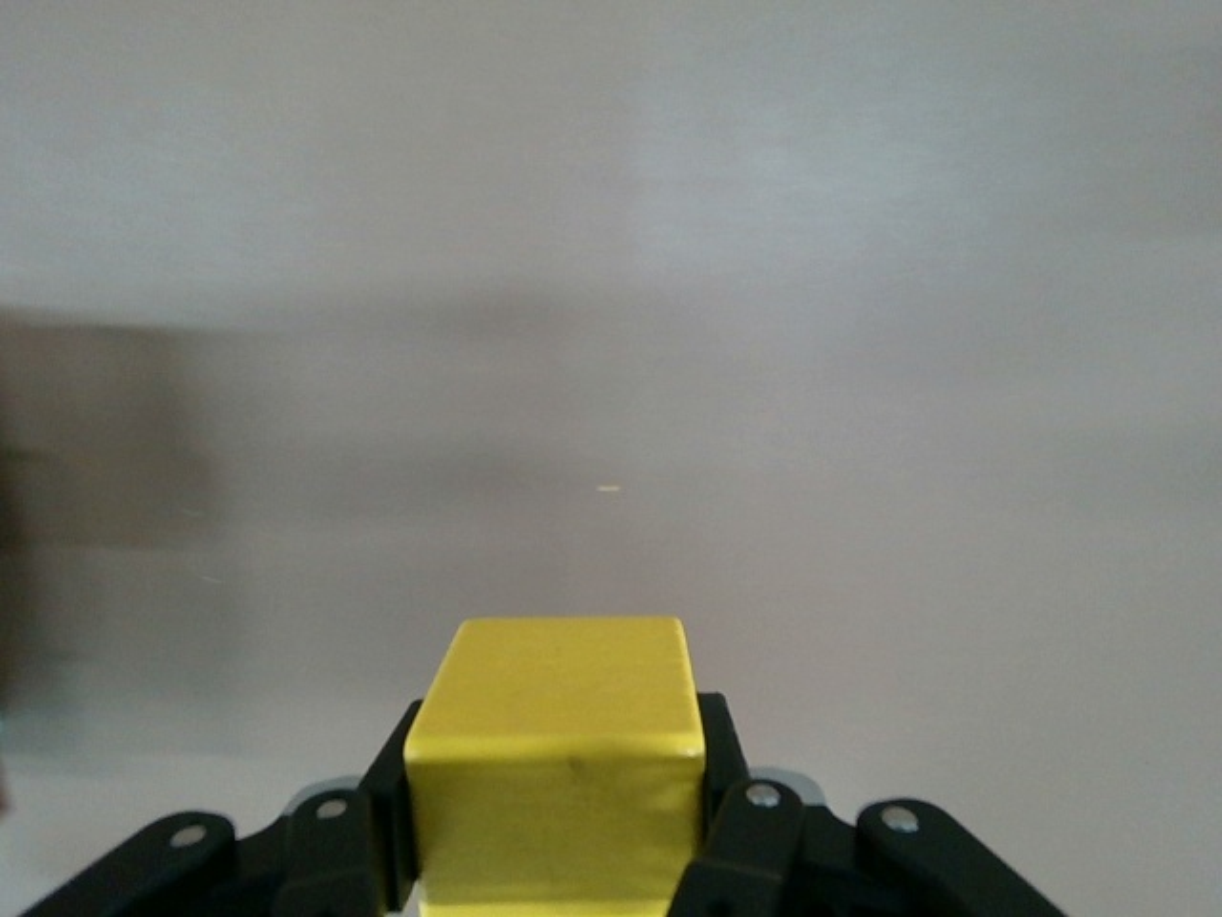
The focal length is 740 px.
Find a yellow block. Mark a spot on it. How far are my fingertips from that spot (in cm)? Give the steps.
Where the fingertips would meet: pixel (567, 730), depth: about 16.4 cm
Yellow block: pixel (554, 776), depth: about 12.1 cm
Ahead = object depth - fingertip depth = 12.1 - 16.4 = -4.3 cm
Right of the fingertips: about 0.1 cm
Down from the fingertips: about -0.8 cm
Distance = sqrt(ahead^2 + right^2 + down^2) = sqrt((-4.3)^2 + 0.1^2 + (-0.8)^2) = 4.4 cm
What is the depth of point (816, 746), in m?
0.576
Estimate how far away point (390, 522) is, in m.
0.541
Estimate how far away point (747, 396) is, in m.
0.500
